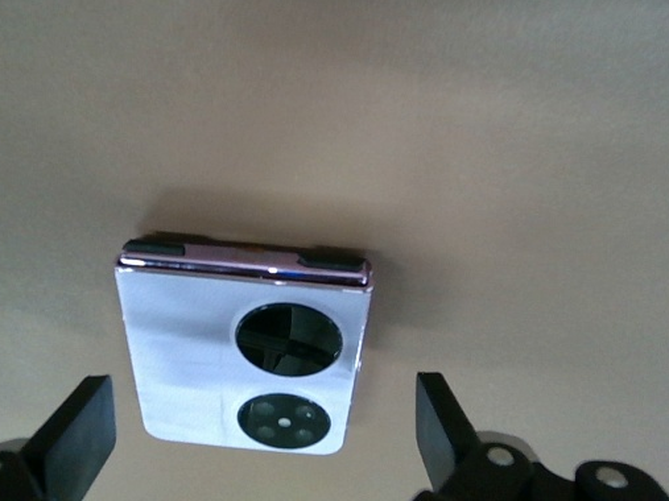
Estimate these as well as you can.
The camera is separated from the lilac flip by 16 cm.
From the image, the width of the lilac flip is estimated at 7 cm.
